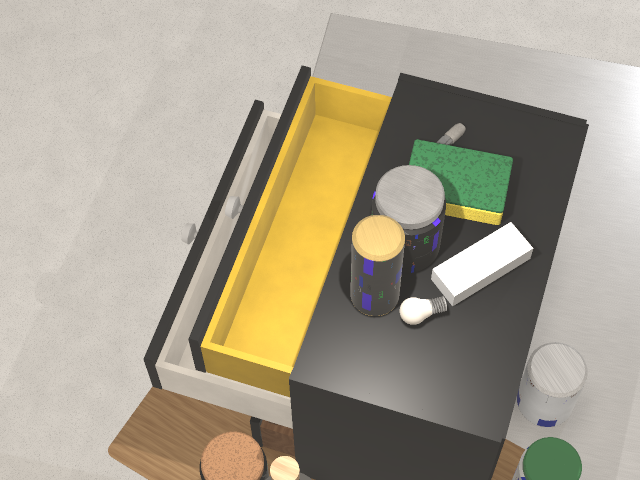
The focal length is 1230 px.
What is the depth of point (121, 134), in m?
2.682
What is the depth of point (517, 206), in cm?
139.5
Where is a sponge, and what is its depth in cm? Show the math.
Pixel: (467, 179)
Opposite edges: (451, 215), (463, 148)
Apparent size = sqrt((463 - 451)^2 + (215 - 148)^2) = 68 px
Physical size ≈ 7.9 cm
Depth = focal length * physical size / apparent size = 1230 * 7.9 / 68 = 142.9 cm
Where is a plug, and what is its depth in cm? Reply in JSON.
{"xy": [452, 134], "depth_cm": 142.9}
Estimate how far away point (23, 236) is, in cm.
255.9
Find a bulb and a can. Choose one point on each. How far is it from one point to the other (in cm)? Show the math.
Bulb: at (421, 309), depth ≈ 130.4 cm
Can: at (376, 264), depth ≈ 122.2 cm
Gap in the image plane ≈ 7.1 cm
Depth gap = 130.4 - 122.2 = 8.2 cm
Total distance = sqrt(gap in the image plane^2 + depth gap^2) = sqrt(7.1^2 + 8.2^2) = 10.8 cm
